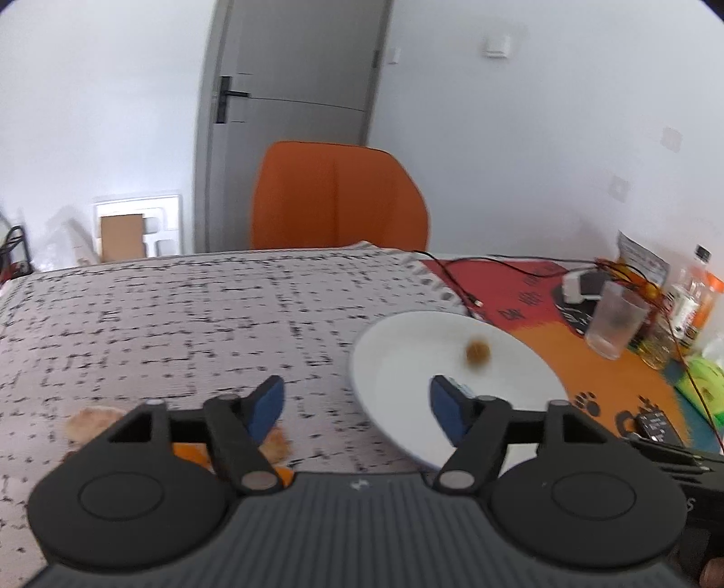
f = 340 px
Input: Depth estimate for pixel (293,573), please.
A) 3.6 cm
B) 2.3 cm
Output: A)
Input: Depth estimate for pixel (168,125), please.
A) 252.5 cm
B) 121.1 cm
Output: B)
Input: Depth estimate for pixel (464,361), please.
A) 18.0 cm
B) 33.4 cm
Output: B)
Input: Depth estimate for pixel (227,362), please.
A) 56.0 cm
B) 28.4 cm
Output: B)
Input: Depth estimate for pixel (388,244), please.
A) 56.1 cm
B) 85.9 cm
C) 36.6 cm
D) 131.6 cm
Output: B)
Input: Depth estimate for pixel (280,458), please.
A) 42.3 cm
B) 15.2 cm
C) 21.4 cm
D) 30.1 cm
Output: C)
